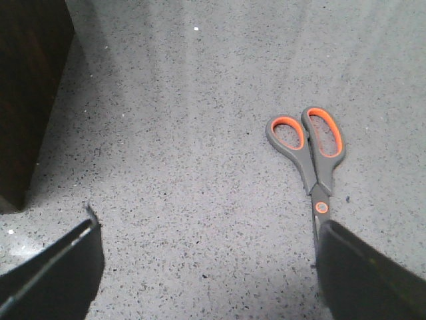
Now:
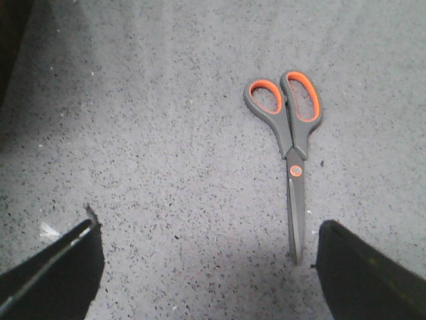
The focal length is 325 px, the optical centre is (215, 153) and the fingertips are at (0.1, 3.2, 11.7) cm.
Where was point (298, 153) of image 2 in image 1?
[323, 189]
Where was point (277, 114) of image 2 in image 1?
[300, 150]
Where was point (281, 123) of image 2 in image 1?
[305, 159]
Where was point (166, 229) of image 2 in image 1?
[193, 268]
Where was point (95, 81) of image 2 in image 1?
[125, 122]
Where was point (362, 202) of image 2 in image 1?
[391, 239]
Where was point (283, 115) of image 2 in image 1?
[305, 150]
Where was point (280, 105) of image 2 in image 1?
[302, 140]
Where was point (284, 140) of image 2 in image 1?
[308, 176]
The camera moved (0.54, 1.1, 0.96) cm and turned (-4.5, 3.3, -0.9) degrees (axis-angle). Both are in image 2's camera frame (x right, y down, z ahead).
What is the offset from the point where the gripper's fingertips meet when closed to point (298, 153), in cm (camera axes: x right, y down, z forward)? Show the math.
Same point in image 1: (323, 189)
Lens distortion: small
Without the rotation = (323, 189) rotated by (4.5, -3.3, 0.9) degrees = (302, 164)
Disparity in y = 164 − 153 = 11 px
Pixels from centre = 164 − 153 = 11 px
Depth = (focal length × move down − pixels from centre × move ahead) / disparity = (325 × 1.1 − 11 × 0.96) / 11 = (357.5 − 10.56) / 11 = 346.94 / 11 = 31.5 cm
Right of the camera = (x − centre x) × depth / focal length = (298 − 215) × 31.5 / 325 = 8.0 cm
Down from the camera = (y − centre y) × depth / focal length = (153 − 153) × 31.5 / 325 = 0.0 cm
From the fingertips = (right, down, depth) − fingertips = (8.0, 0.0, 31.5) − (0.1, 3.2, 11.7) = (7.9, -3.2, 19.8) cm
Is that point where the fingertips would close? no
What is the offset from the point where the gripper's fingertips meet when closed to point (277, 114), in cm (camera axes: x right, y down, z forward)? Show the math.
Same point in image 1: (300, 150)
Lens distortion: small
Without the rotation = (300, 150) rotated by (4.5, -3.3, 0.9) degrees = (281, 126)
Disparity in y = 126 − 114 = 12 px
Pixels from centre = 126 − 153 = -27 px
Depth = (focal length × move down − pixels from centre × move ahead) / disparity = (325 × 1.1 − (-27) × 0.96) / 12 = (357.5 − (-25.92)) / 12 = 383.42 / 12 = 32.0 cm
Right of the camera = (x − centre x) × depth / focal length = (277 − 215) × 32.0 / 325 = 6.1 cm
Down from the camera = (y − centre y) × depth / focal length = (114 − 153) × 32.0 / 325 = -3.8 cm
From the fingertips = (right, down, depth) − fingertips = (6.1, -3.8, 32.0) − (0.1, 3.2, 11.7) = (6.0, -7.0, 20.3) cm
Is that point where the fingertips would close? no
